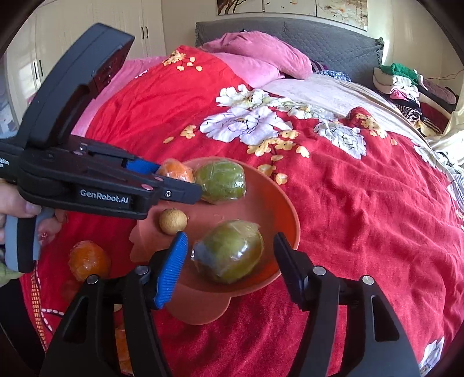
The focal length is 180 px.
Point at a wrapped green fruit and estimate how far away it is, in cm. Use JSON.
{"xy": [220, 183], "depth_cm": 16.4}
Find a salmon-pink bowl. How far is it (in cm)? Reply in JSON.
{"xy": [278, 209], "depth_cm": 15.5}
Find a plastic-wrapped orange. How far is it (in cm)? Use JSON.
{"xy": [174, 171], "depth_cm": 14.7}
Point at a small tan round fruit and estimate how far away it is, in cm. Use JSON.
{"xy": [173, 221], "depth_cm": 14.9}
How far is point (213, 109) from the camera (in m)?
0.367
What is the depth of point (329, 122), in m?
0.287
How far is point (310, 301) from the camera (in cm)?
5.7
